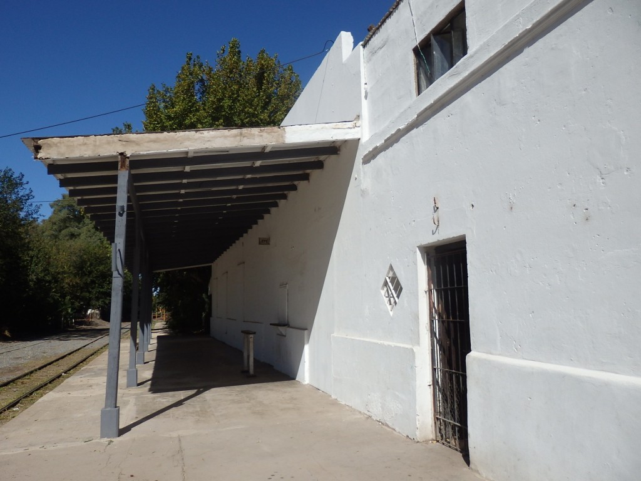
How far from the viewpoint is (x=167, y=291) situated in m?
30.6

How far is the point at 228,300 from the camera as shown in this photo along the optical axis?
2053cm

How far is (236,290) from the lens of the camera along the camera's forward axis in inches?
734

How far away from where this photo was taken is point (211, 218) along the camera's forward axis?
1313 cm

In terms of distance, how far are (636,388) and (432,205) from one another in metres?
2.89

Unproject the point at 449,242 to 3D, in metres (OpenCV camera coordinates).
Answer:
(1.32, 0.02, 5.55)

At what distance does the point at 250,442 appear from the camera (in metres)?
6.19

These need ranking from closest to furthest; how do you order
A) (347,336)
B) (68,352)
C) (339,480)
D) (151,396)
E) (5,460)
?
(339,480)
(5,460)
(347,336)
(151,396)
(68,352)

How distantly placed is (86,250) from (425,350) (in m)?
44.5

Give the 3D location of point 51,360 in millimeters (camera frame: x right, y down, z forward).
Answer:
(-8669, 3865, 17438)

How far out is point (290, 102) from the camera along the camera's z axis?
29016 millimetres

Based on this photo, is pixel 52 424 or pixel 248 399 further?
pixel 248 399

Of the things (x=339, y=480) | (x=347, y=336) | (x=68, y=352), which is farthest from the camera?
(x=68, y=352)

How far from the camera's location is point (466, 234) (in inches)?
200

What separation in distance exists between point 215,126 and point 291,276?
16615mm

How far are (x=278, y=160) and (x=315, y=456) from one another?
4549 mm

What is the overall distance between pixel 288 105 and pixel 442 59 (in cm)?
2369

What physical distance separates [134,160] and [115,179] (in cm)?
73

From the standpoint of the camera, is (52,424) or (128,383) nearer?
(52,424)

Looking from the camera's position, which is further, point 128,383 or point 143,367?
point 143,367

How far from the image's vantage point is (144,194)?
9469mm

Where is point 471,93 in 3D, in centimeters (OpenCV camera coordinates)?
(142, -138, 509)

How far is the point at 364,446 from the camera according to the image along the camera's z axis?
5.85m
